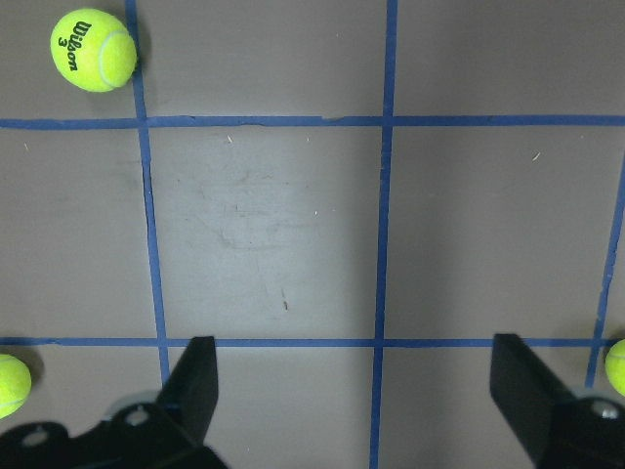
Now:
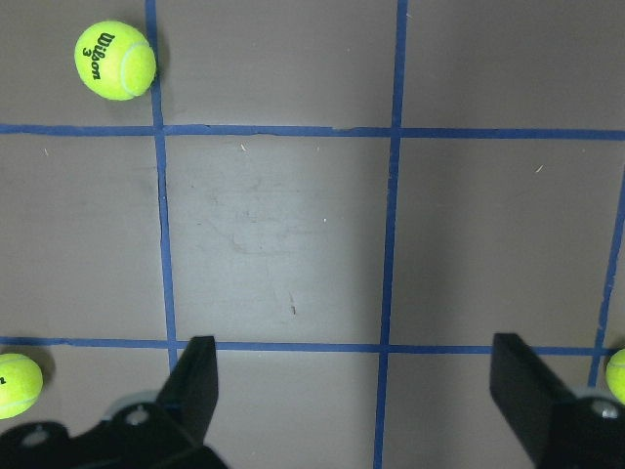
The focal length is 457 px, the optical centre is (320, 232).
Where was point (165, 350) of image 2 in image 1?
[156, 348]
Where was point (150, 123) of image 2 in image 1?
[133, 115]
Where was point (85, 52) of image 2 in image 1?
[61, 42]
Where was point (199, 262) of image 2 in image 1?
[188, 258]
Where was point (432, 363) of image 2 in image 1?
[428, 357]
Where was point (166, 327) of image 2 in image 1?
[155, 325]
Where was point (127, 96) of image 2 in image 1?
[107, 87]
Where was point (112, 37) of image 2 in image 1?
[89, 26]
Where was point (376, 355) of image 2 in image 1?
[371, 349]
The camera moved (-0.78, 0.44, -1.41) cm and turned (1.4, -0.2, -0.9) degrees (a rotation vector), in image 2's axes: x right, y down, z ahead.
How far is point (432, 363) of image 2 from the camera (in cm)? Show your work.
Match in image 1: (428, 357)
Lens distortion: small
Corrected for the turn = (428, 357) rotated by (-1.4, 0.2, 0.9) degrees = (428, 371)
Shift in y = 371 − 363 = 8 px, too small to triangulate
Estimated depth ≈ 52.8 cm
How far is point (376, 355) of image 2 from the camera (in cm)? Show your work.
Match in image 1: (371, 349)
Lens distortion: small
Corrected for the turn = (371, 349) rotated by (-1.4, 0.2, 0.9) degrees = (371, 362)
Shift in y = 362 − 355 = 7 px, too small to triangulate
Estimated depth ≈ 52.6 cm
